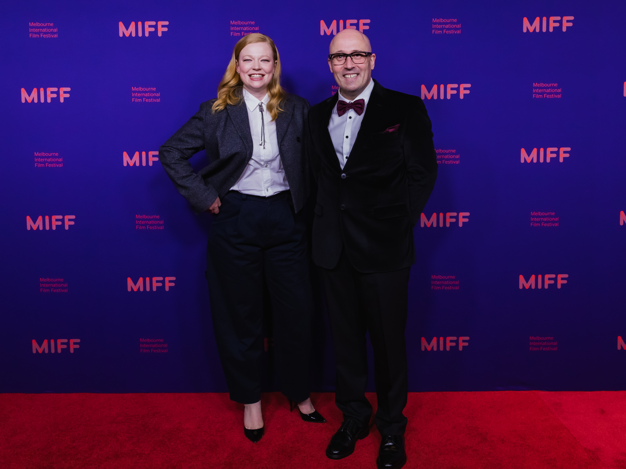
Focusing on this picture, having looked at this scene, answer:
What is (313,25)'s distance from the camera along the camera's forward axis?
7.89 feet

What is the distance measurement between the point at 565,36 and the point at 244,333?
2167 millimetres

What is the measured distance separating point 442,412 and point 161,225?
1.76m

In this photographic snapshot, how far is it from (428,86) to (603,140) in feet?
3.10

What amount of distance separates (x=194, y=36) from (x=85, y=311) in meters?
1.59

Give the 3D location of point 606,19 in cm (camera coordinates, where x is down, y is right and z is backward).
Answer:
(-108, 147, -241)

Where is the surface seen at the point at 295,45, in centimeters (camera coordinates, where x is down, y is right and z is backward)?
(-96, -9, -242)

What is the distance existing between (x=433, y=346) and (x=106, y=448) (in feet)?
5.60

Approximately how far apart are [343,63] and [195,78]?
0.89 metres

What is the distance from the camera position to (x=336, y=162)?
1976 mm

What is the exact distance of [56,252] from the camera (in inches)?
102

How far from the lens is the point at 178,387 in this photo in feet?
8.81

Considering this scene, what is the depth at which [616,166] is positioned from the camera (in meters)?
2.50

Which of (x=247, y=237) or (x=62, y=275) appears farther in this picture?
(x=62, y=275)

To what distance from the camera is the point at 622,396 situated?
257 cm

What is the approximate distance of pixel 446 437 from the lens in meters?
2.20

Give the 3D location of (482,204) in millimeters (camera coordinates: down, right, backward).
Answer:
(-160, 893, -2529)

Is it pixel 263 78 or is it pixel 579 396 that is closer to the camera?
pixel 263 78

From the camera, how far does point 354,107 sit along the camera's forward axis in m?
1.97

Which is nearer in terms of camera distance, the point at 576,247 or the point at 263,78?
the point at 263,78

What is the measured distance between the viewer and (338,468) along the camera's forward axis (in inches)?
78.5
